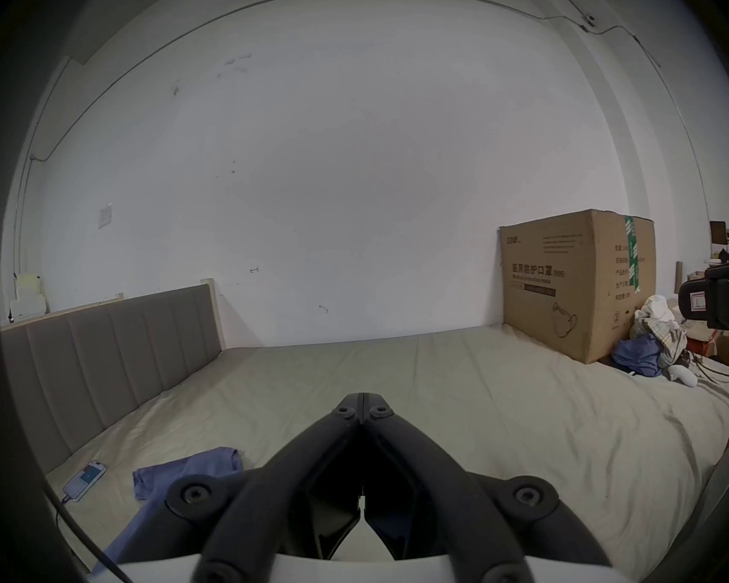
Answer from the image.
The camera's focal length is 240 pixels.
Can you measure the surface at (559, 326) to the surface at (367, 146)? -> Roughly 1.157 metres in a straight line.
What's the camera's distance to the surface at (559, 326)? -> Looks like 0.711 metres.
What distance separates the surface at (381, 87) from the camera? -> I'd say 1.000 metres.
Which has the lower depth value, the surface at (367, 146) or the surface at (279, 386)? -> I'd say the surface at (279, 386).
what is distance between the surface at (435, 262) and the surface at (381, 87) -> Close to 1.002 metres.
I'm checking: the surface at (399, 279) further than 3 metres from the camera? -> nope
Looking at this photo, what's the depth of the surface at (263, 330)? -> Estimated at 1.168 metres.
